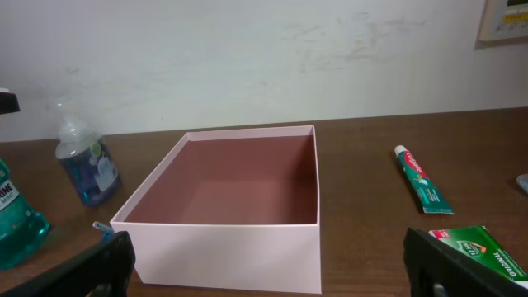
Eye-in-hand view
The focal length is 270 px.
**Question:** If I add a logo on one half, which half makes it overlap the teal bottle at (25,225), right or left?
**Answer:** Left.

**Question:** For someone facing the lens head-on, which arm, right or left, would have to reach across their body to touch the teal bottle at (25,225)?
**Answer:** Left.

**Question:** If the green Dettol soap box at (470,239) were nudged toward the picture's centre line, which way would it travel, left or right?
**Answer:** Left.

